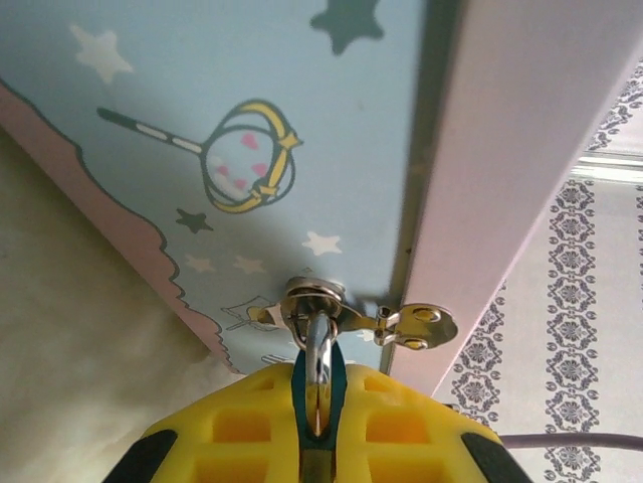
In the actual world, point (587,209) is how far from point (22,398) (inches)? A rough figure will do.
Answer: 32 in
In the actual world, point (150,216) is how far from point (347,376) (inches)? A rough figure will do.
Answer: 2 in
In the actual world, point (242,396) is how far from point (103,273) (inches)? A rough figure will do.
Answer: 2 in
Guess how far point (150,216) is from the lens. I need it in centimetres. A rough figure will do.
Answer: 7 cm
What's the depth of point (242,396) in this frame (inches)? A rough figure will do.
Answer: 3 in
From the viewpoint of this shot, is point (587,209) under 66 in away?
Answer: yes
